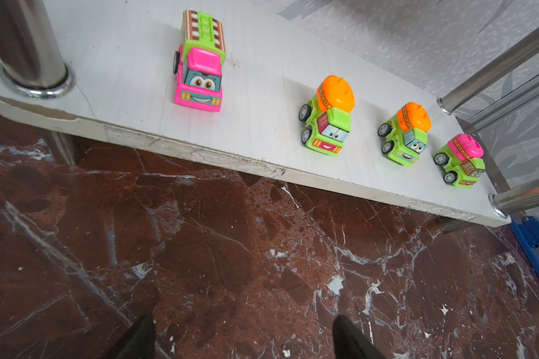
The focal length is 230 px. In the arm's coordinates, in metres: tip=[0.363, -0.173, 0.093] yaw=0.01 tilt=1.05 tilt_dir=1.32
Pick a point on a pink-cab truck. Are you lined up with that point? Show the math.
Pink-cab truck: at (200, 53)
Spot straight below the gripper: (195, 337)
Error right in the picture ≈ -0.034 m (measured in the arm's xy plane; from this camera angle, the point appears right of the landing spot)
Error up in the picture ≈ 0.132 m
Picture right, in the arm's axes = (cos(yaw), sin(yaw)) = (cos(0.01), sin(0.01)) = (1.000, 0.010)
Picture up, in the arm's axes = (-sin(yaw), cos(yaw)) = (-0.010, 1.000)
Move = error right · picture right + error up · picture up = -0.034 · (1.000, 0.010) + 0.132 · (-0.010, 1.000) = (-0.035, 0.132) m
Goal = tip + move = (0.363, -0.173) + (-0.035, 0.132) = (0.328, -0.041) m
Length of the move = √((-0.035)² + 0.132²) = 0.137 m
Lined up (within 0.02 m)? 0.137 ≥ 0.02, so no
